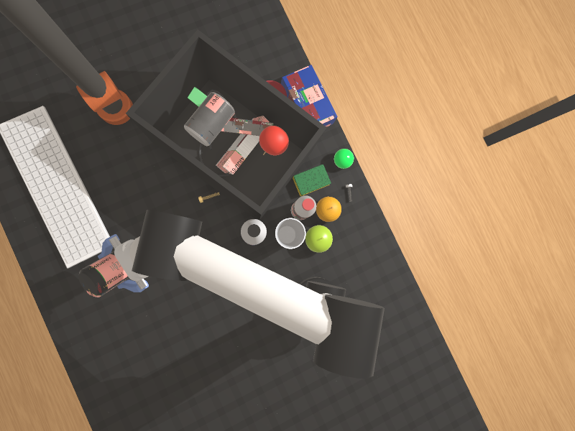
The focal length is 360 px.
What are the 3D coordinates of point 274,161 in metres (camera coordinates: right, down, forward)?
(-0.039, -0.156, 1.062)

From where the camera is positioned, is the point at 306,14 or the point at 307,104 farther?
the point at 306,14

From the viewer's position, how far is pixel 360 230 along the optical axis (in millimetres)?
1073

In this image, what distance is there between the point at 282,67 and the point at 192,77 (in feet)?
0.94

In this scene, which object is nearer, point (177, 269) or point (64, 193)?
point (177, 269)

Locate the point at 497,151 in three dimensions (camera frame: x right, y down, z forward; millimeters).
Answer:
(1230, -378, 2133)

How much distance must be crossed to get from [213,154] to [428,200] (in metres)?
1.44

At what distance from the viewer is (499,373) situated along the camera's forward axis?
201.3 cm

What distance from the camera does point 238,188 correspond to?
1045mm

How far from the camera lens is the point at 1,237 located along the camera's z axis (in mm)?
1817

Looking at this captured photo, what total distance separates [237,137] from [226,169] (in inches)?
5.62

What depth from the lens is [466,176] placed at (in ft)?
6.89

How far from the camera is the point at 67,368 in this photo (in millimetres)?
959

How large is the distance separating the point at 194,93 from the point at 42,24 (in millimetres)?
358

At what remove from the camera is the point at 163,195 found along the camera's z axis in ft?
3.36

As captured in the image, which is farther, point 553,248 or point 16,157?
point 553,248

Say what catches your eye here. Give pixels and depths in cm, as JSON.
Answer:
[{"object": "box", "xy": [309, 95], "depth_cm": 102.9}, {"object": "bottle", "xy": [253, 232], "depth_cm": 84.0}, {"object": "sponge", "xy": [311, 180], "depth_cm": 104.1}]

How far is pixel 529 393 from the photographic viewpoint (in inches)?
79.57
